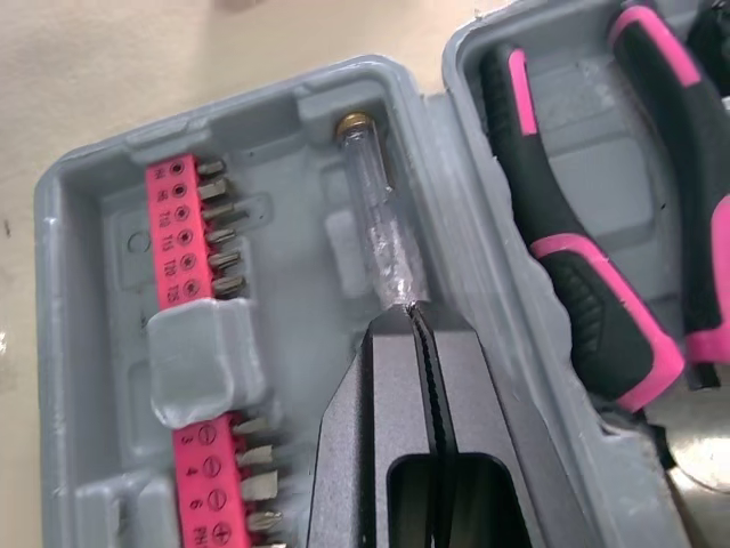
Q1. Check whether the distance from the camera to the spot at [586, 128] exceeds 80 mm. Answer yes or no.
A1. yes

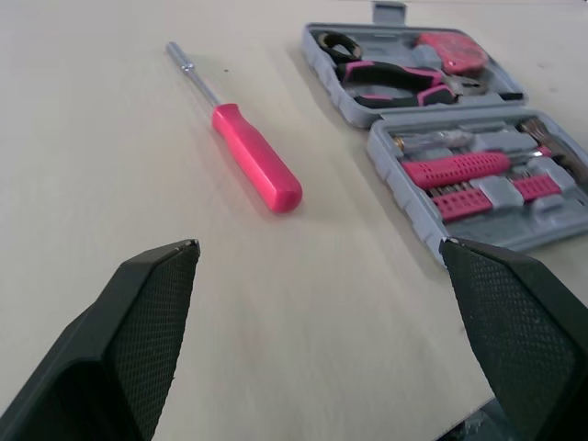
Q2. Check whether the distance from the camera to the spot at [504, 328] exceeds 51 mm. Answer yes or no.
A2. yes

